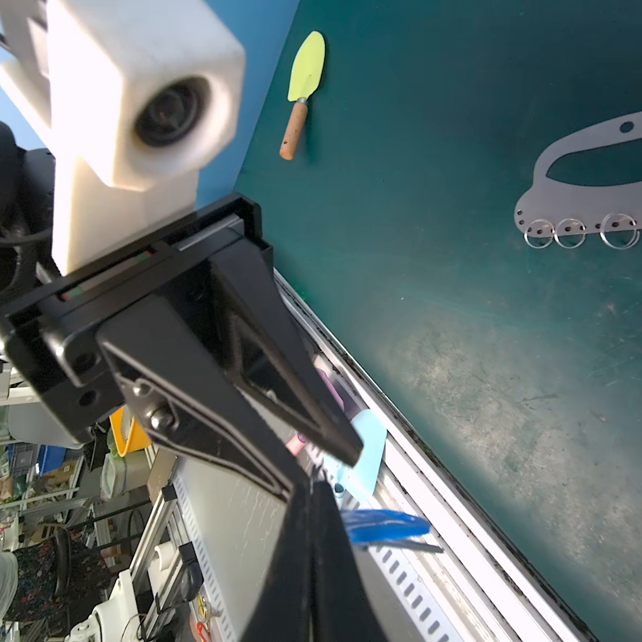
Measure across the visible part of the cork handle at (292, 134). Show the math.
Actual size ≈ 9.2 cm
Opposite edges: (285, 158), (303, 99)
Size in pixels = √((303 - 285)² + (158 - 99)²) = 62 px
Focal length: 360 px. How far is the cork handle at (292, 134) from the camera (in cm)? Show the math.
Distance from the camera = focal length × actual size / size in pixels = 360 × 9.2 / 62 = 53.4 cm
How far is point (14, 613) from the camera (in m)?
2.065
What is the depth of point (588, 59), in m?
0.297
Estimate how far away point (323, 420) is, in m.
0.129
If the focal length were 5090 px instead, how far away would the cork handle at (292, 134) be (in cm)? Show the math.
Distance from the camera = focal length × actual size / size in pixels = 5090 × 9.2 / 62 = 755.3 cm
